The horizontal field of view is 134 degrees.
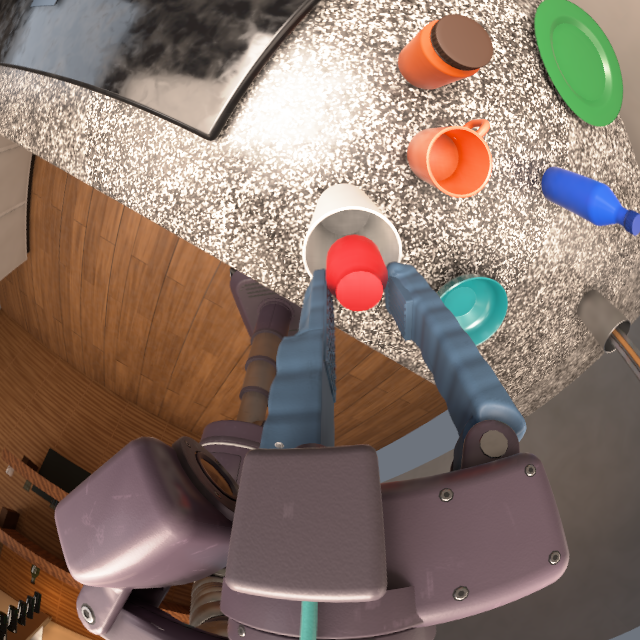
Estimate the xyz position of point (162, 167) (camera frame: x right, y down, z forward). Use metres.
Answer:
(-0.253, -0.245, 0.339)

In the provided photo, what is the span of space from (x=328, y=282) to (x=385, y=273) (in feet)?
0.120

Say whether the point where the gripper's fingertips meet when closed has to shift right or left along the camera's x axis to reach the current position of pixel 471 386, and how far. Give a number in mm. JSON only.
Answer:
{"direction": "right", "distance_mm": 52}

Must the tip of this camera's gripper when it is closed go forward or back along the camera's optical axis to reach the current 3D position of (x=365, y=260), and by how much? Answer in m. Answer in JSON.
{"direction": "back", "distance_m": 0.044}

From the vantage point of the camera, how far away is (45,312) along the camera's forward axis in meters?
1.678

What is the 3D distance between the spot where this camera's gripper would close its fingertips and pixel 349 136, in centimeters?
26.4

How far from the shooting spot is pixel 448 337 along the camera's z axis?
11.8 centimetres

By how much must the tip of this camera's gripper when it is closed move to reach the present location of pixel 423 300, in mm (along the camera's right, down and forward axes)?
(49, 12, -59)

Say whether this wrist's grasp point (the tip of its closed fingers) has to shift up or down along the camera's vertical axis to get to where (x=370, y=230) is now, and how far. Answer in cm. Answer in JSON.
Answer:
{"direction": "up", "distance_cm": 7.7}

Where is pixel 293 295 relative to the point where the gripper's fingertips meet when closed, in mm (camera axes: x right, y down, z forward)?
(-56, -21, 284)

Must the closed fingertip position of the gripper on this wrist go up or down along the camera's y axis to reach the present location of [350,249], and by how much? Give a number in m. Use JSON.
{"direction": "up", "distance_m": 0.020}

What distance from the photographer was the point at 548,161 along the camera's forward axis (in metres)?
0.296

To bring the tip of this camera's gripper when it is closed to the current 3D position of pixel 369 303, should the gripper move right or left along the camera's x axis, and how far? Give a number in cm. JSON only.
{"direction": "right", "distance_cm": 2.1}

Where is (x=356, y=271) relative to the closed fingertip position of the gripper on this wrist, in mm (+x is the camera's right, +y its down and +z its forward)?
(12, -4, -51)

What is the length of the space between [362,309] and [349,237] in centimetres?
5.1

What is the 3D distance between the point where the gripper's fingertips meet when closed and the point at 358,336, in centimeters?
35.1

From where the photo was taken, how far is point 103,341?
1.854 meters

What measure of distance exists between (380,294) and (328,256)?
0.047m

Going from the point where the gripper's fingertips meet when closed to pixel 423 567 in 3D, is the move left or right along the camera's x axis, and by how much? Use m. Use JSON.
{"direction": "right", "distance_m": 0.017}

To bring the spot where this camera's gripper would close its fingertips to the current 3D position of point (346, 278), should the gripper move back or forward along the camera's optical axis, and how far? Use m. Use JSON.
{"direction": "back", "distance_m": 0.048}
